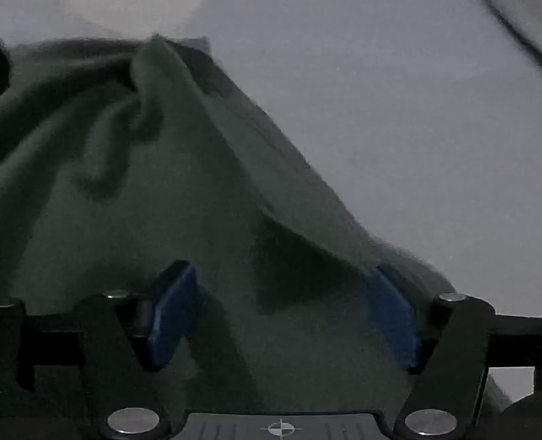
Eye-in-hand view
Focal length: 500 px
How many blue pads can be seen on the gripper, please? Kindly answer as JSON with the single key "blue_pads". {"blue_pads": 2}
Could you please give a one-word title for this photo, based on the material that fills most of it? Fabric
Estimate the distance from the camera to the spot at pixel column 214, row 226. (in meters) Tell me briefly. Somewhere near 0.159 m.
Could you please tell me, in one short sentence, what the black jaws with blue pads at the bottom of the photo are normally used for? They are normally used for gripping and picking up objects.
Looking at this photo, what's the depth of the spot at pixel column 223, row 351? (in meters) Tell me briefly. 0.148 m.
Estimate depth: the dark green garment near column 32, row 186. (in meters) Tell me briefly. The depth is 0.154 m.
